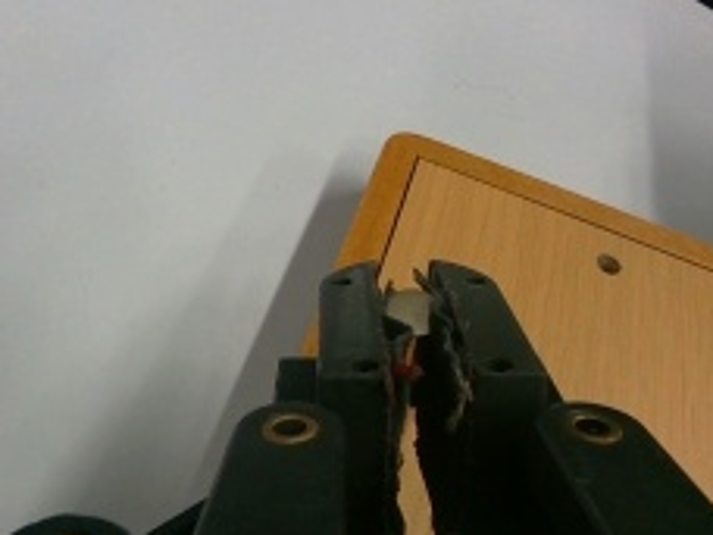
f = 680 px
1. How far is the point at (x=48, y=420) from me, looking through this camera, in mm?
119 millimetres
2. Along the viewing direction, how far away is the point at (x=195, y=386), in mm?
135 millimetres
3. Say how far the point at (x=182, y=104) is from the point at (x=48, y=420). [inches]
3.5 inches
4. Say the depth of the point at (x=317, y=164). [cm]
18.2 centimetres
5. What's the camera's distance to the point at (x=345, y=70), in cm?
20.9 centimetres
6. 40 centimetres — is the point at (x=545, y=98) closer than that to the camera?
yes
